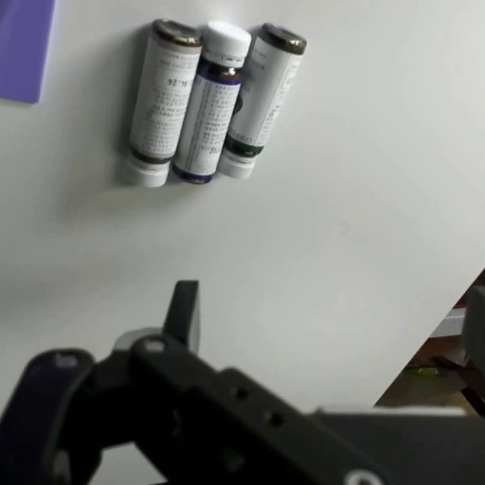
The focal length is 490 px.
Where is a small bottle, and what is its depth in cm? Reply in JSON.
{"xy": [208, 113], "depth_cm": 24.5}
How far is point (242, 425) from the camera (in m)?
0.08
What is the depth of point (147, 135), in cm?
24.1
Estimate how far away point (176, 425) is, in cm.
10.0
